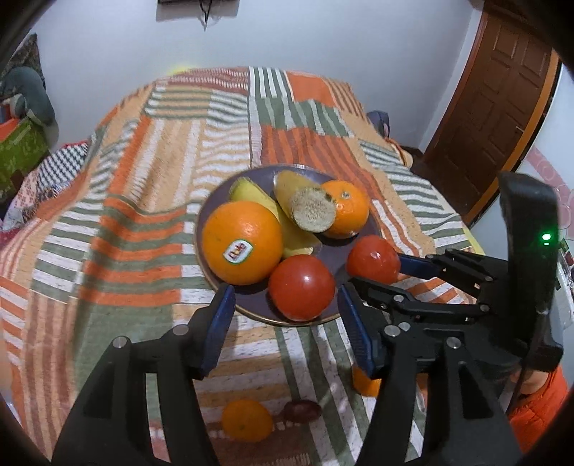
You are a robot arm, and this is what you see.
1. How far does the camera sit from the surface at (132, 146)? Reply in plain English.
I'd say 22.8 cm.
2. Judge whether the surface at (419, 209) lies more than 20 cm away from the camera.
yes
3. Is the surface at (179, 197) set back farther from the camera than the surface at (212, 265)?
yes
